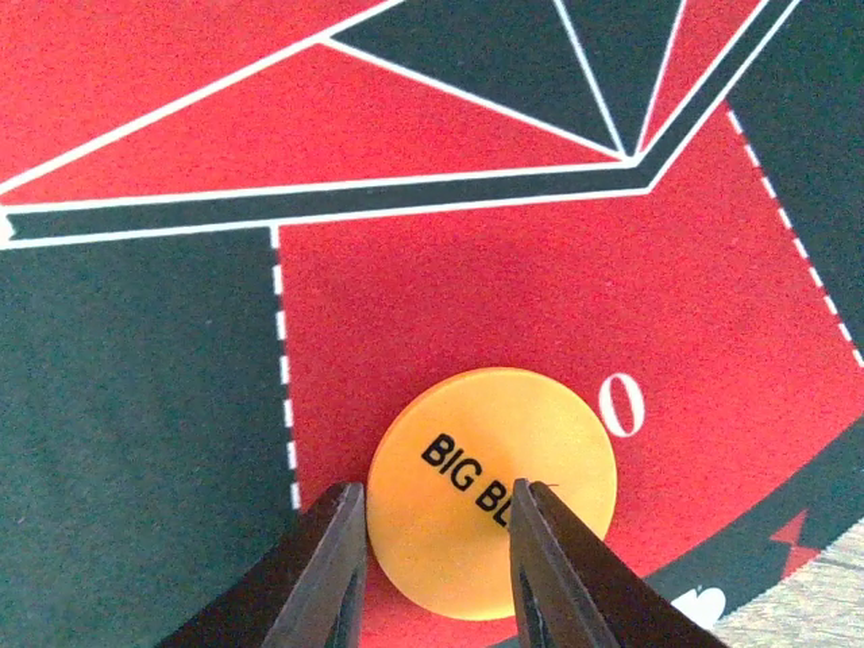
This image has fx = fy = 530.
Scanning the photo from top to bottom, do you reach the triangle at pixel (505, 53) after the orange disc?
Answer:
No.
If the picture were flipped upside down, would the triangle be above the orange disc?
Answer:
No.
